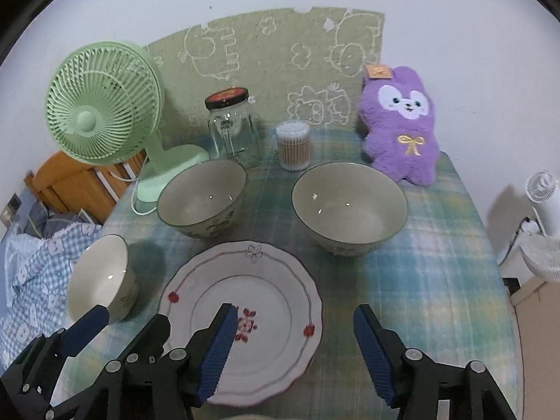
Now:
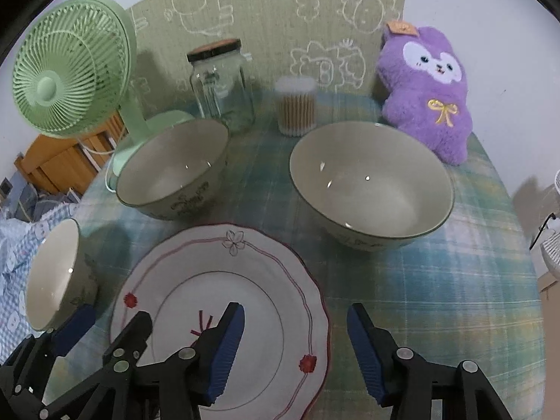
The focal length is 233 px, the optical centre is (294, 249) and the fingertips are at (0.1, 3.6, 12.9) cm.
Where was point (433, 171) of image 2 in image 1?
[395, 197]
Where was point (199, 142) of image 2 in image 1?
[222, 179]
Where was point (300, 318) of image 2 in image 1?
[303, 303]
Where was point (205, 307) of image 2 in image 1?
[233, 300]
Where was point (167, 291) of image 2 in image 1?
[202, 290]
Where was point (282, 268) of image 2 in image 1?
[289, 270]
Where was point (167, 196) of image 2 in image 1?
[205, 220]
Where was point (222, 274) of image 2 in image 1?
[245, 277]
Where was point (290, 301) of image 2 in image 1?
[295, 292]
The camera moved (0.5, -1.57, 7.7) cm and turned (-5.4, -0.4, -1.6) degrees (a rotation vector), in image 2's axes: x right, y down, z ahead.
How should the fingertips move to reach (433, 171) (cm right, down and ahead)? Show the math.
Same point in image 1: (395, 197)
Lens distortion: too large to triangulate
Estimated depth ≈ 15.5 cm
Right of the camera ≈ 11.2 cm
Down from the camera ≈ -6.2 cm
Offset = (right, down, depth) − fingertips = (11.2, -6.2, 15.5) − (0.1, 3.6, 12.9) = (11.1, -9.8, 2.6) cm
Between the fingers? no
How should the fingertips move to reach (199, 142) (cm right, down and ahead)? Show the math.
Same point in image 1: (222, 179)
Lens distortion: too large to triangulate
Estimated depth ≈ 21.6 cm
Right of the camera ≈ -10.3 cm
Down from the camera ≈ -11.4 cm
Offset = (right, down, depth) − fingertips = (-10.3, -11.4, 21.6) − (0.1, 3.6, 12.9) = (-10.4, -15.0, 8.7) cm
Between the fingers? no
